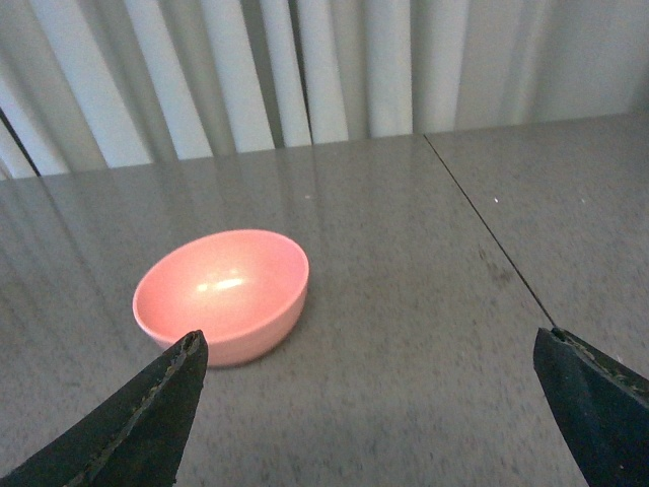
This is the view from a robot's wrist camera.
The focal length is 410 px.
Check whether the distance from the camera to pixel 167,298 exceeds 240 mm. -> yes
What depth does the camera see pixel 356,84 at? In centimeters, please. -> 64.1 cm from the camera.
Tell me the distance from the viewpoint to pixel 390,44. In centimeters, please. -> I'd say 58.4 cm.
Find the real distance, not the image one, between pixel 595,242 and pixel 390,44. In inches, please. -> 15.3 in or so.
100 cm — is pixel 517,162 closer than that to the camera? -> yes
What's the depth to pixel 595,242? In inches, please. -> 15.3 in or so.
